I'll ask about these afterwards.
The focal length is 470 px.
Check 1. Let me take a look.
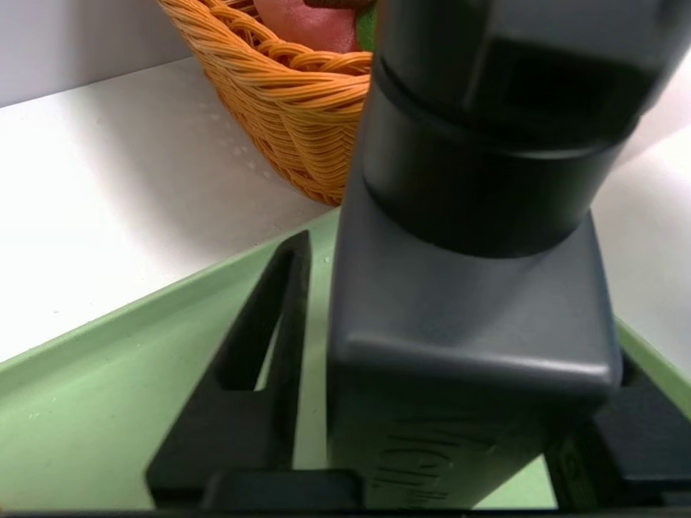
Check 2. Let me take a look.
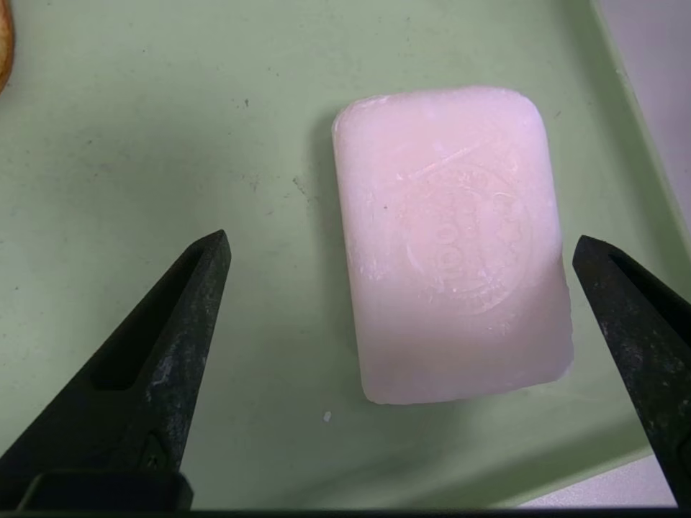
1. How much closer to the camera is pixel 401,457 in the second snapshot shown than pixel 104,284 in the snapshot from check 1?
3.5 cm
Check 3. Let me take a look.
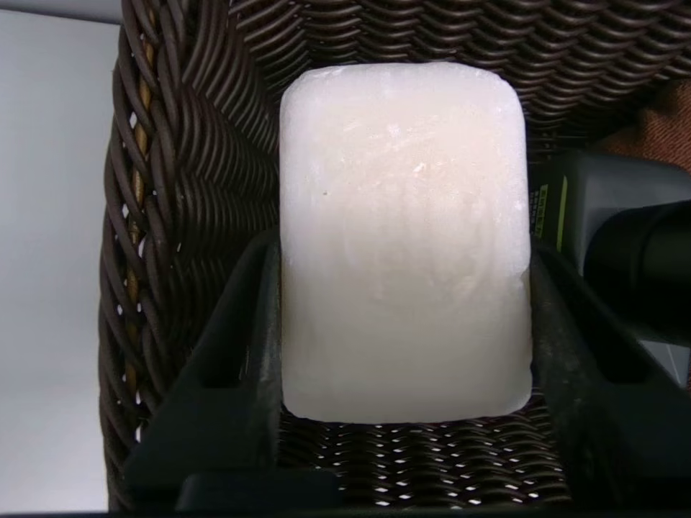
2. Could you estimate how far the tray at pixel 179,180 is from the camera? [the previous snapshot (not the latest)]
15.5 cm
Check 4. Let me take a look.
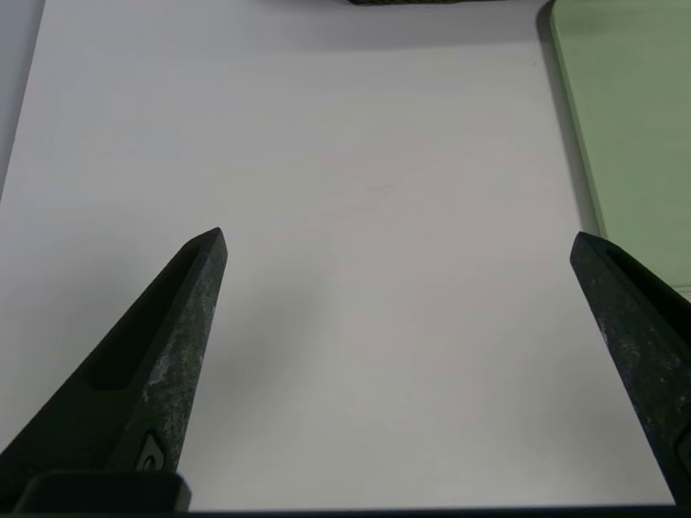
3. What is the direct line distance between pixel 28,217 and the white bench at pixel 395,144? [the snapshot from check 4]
27.0 cm
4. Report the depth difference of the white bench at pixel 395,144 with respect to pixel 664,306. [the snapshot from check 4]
25.7 cm
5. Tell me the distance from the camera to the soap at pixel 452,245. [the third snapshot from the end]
12.4 cm
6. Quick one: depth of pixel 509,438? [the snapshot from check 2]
14.6 cm
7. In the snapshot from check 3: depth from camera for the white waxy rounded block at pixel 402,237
11.1 cm
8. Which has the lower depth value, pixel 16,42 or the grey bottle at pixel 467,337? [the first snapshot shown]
the grey bottle at pixel 467,337
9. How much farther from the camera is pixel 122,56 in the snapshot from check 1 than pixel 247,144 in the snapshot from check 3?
8.9 cm
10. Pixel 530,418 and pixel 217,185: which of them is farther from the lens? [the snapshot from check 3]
pixel 530,418
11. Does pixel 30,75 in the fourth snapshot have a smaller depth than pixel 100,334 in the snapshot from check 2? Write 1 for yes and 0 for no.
0
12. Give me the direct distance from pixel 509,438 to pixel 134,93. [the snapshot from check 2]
16.7 cm
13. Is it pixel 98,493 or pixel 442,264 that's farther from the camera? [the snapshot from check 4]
pixel 442,264
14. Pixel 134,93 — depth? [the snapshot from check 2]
15.7 cm
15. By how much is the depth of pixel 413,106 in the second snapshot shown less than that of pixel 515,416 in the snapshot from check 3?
7.0 cm
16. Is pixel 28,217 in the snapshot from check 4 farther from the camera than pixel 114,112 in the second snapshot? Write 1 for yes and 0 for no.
1
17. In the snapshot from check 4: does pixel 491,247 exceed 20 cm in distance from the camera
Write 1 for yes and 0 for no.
1
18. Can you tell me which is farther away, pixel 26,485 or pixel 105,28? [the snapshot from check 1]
pixel 105,28
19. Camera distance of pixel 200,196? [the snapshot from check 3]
13.9 cm
